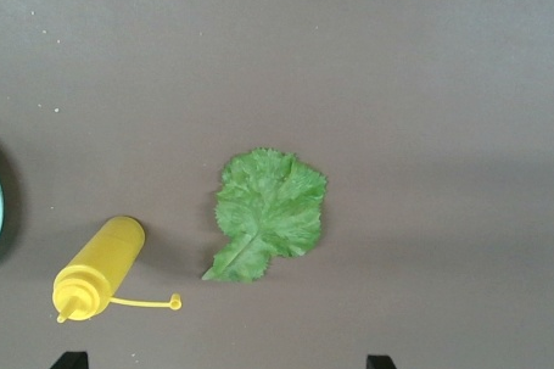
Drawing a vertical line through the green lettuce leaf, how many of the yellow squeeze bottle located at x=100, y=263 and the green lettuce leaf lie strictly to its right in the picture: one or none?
none
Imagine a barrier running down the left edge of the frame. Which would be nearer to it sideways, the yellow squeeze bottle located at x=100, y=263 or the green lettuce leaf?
the yellow squeeze bottle
